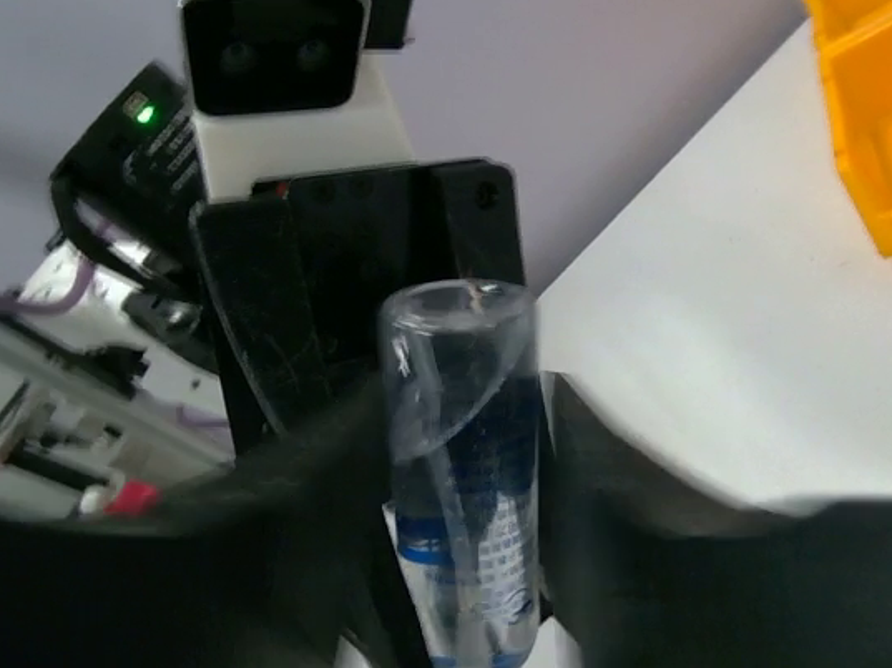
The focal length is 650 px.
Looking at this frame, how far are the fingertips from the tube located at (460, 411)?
About 2.9 centimetres
